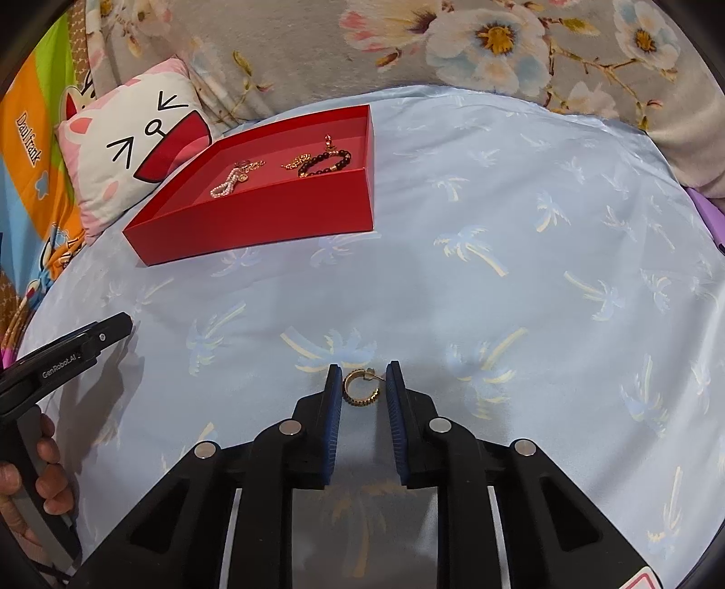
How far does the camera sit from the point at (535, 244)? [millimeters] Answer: 171mm
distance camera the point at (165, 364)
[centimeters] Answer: 14.8cm
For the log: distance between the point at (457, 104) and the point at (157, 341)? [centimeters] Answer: 47.8cm
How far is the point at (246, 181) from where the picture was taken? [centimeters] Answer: 30.9cm
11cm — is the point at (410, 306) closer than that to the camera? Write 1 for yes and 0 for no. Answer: 0
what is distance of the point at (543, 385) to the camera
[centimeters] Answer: 11.0cm
